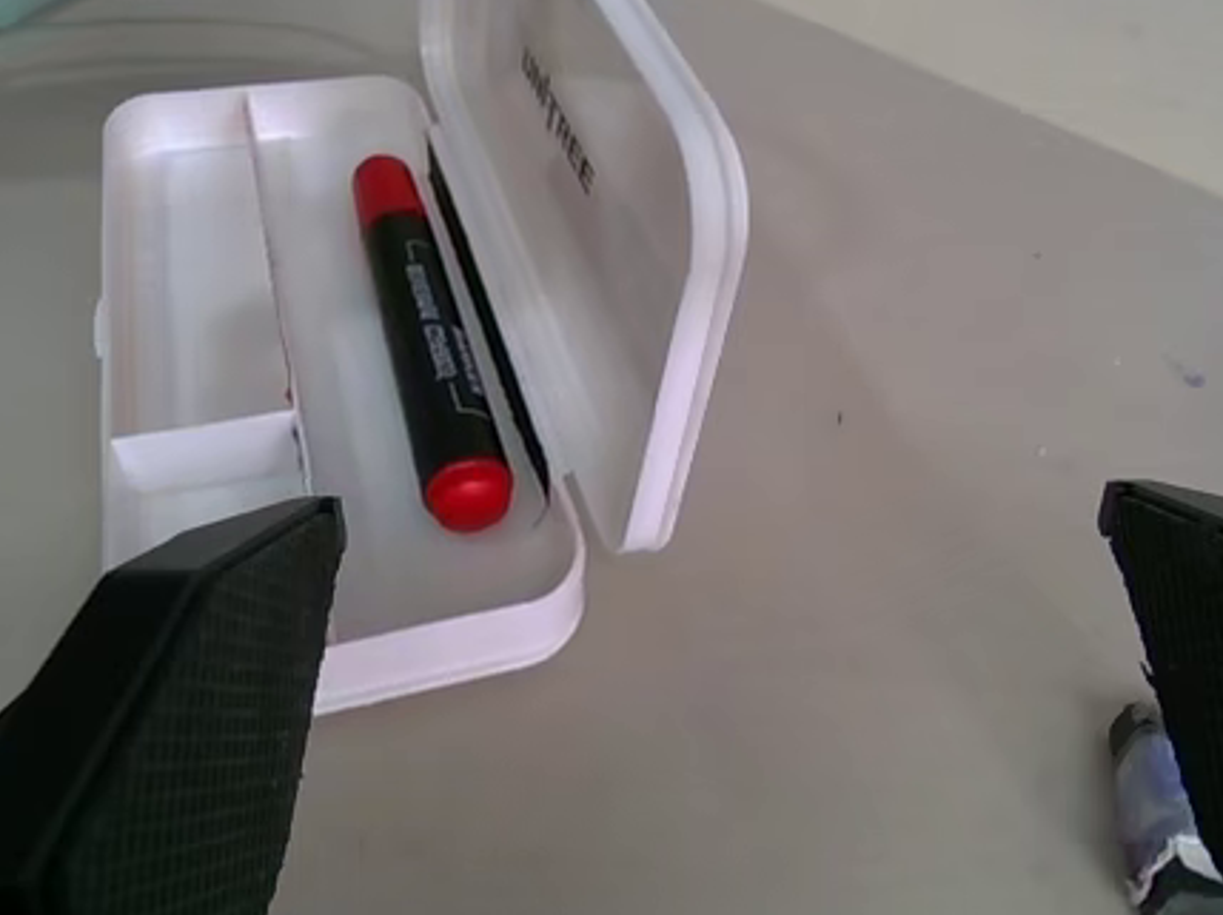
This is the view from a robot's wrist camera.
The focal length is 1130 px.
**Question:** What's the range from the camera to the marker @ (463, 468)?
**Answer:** Somewhere near 220 mm.

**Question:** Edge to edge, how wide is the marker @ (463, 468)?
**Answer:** Maybe 17 mm.

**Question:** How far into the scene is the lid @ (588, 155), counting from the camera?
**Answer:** 202 mm, roughly.

